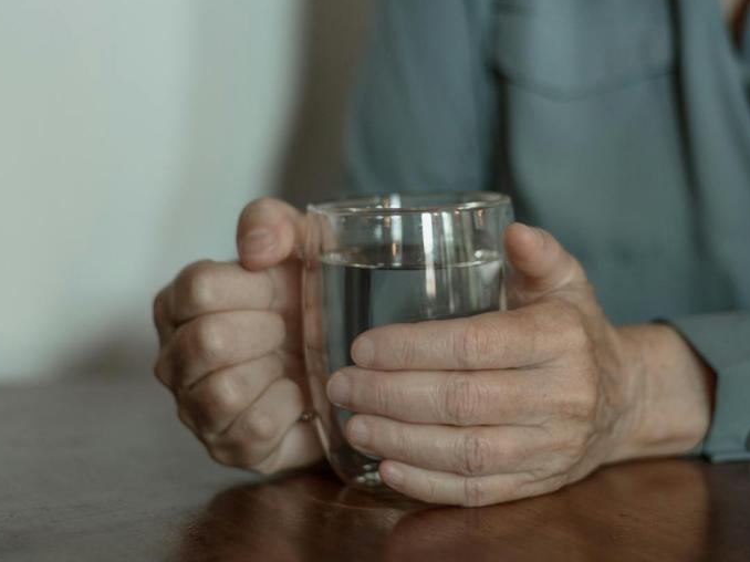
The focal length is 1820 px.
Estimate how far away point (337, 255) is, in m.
0.688
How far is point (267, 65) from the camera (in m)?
1.075
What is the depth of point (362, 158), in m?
1.005
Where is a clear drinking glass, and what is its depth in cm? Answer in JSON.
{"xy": [389, 284], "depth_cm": 67.7}
